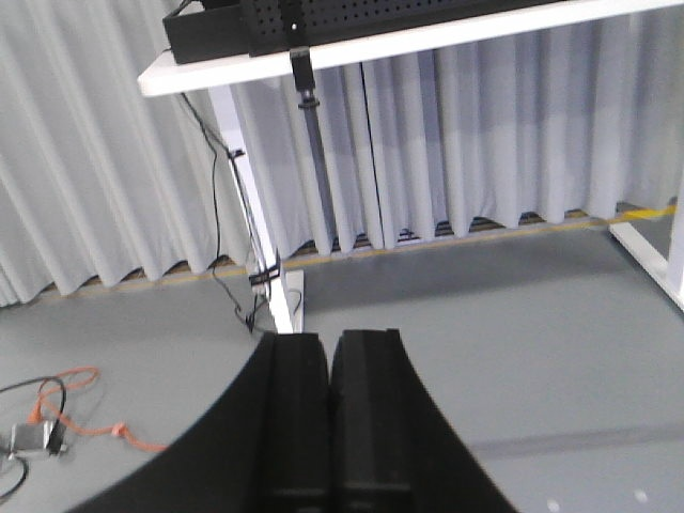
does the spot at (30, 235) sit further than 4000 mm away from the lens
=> nope
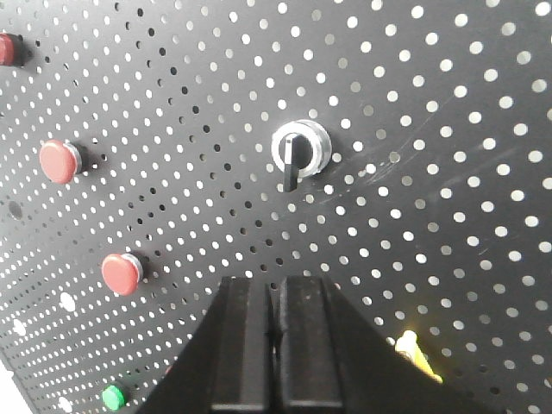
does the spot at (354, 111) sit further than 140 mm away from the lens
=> yep
